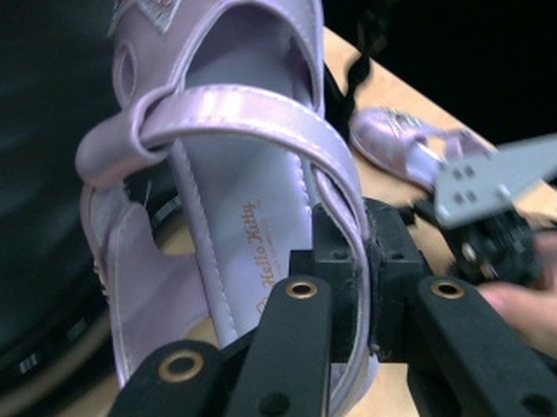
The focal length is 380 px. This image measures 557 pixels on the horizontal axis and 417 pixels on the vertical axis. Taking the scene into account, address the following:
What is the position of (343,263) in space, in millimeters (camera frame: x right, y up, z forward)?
(14, -12, 80)

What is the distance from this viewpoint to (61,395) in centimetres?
21.4

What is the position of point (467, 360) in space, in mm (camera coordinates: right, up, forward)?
(28, -22, 53)

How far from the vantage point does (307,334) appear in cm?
6.1

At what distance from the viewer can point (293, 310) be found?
0.067m

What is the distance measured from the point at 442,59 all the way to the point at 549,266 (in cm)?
86.8

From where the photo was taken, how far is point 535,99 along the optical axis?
0.783 meters

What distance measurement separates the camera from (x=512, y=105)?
0.826 metres

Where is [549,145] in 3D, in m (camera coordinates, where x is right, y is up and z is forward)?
(0.168, 0.039, 0.219)

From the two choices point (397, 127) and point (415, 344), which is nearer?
point (415, 344)

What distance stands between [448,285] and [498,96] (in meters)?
0.960

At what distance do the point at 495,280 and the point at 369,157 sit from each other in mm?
192

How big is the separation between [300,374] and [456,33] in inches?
41.03

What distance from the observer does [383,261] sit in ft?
0.257

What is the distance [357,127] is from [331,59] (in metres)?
0.177

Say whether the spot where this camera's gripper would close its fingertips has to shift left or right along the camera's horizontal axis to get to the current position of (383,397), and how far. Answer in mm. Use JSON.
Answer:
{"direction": "right", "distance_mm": 53}

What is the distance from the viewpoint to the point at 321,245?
8.6 cm

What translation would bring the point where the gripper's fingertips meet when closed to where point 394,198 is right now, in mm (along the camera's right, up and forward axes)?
(97, 16, 262)

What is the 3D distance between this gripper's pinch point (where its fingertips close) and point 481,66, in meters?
0.950

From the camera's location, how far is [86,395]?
22.2cm

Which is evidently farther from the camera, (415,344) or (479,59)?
(479,59)

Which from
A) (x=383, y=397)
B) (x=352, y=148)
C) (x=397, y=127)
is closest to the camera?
(x=383, y=397)

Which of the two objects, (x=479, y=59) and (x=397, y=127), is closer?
(x=397, y=127)

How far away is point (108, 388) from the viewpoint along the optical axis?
22.8cm

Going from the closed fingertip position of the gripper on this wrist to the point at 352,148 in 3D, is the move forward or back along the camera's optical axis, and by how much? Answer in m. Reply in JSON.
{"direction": "forward", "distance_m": 0.291}

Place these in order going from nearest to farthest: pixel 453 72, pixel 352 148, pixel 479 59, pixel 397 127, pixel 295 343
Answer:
pixel 295 343
pixel 397 127
pixel 352 148
pixel 479 59
pixel 453 72
